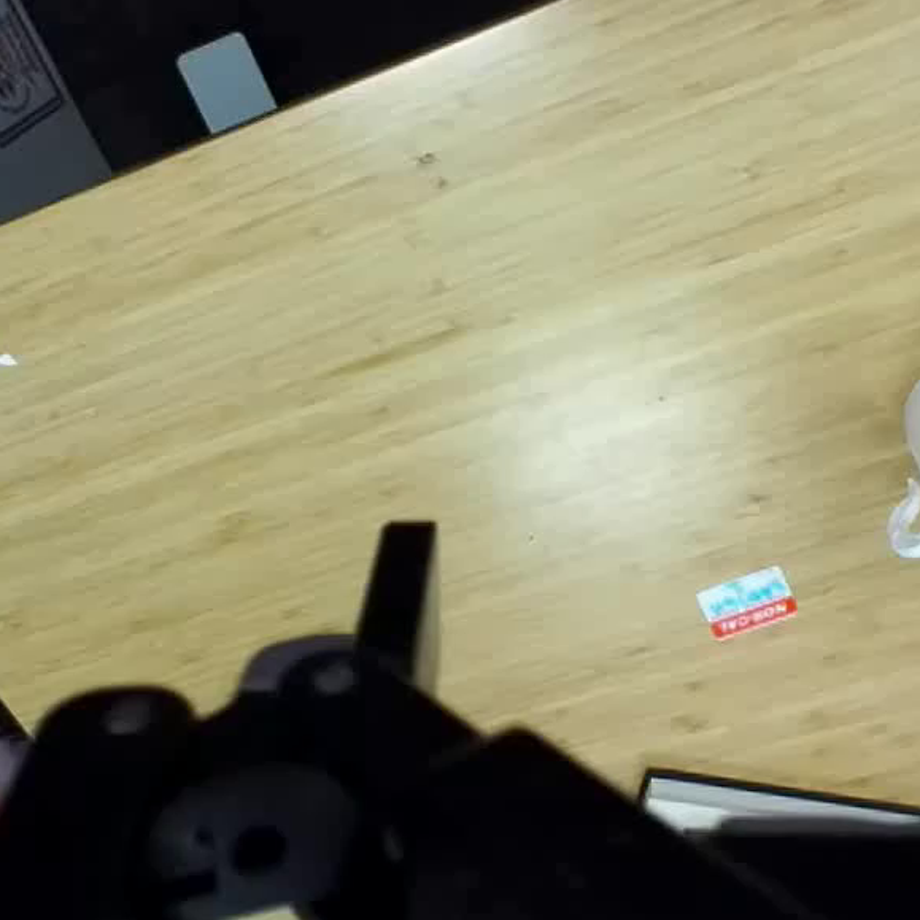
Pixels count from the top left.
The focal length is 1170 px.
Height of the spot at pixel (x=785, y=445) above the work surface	0 in
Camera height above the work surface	22 in
